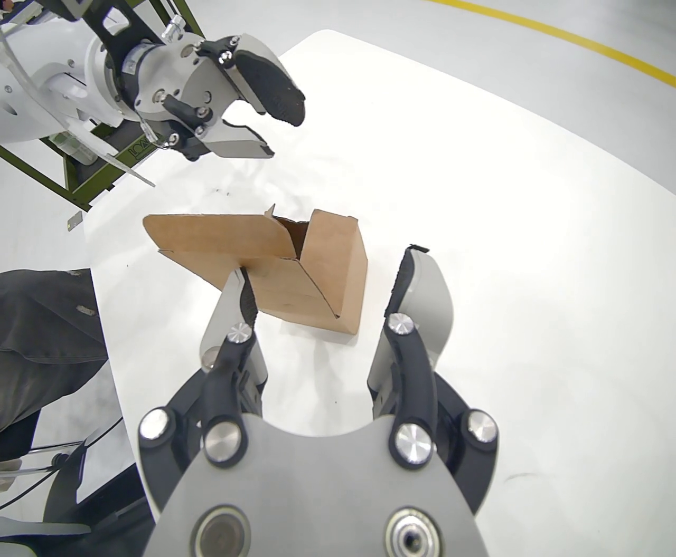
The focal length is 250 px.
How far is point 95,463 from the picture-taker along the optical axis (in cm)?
53.5

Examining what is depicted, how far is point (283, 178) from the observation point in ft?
1.14

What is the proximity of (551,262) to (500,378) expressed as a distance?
0.383 ft

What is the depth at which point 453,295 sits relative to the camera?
0.769 ft

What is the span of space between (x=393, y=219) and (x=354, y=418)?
0.20 meters

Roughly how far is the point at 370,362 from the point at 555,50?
6.092 feet

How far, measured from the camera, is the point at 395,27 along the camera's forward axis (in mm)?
1498

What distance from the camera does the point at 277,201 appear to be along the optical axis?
1.101ft

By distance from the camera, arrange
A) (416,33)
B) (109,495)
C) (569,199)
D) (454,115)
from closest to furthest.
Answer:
(569,199)
(454,115)
(109,495)
(416,33)

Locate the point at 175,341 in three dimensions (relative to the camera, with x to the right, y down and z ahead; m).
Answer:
(-0.180, 0.085, 0.304)

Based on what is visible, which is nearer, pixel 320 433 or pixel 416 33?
pixel 320 433

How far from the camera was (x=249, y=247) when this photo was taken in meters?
0.10

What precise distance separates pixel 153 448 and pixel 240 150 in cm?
16.6

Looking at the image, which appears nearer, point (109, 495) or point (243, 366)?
point (243, 366)

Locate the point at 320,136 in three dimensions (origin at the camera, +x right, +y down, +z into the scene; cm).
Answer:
(-0.7, -19.3, 35.7)

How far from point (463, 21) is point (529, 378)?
81.48 inches

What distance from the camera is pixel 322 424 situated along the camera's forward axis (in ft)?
0.74

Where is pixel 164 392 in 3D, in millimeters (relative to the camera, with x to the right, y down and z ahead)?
(-181, 137, 283)

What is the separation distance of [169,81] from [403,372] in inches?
9.34

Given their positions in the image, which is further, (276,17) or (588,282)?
(276,17)

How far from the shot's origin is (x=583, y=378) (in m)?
0.18

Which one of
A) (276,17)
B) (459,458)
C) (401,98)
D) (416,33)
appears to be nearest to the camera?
(459,458)

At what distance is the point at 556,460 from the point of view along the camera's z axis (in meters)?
0.17
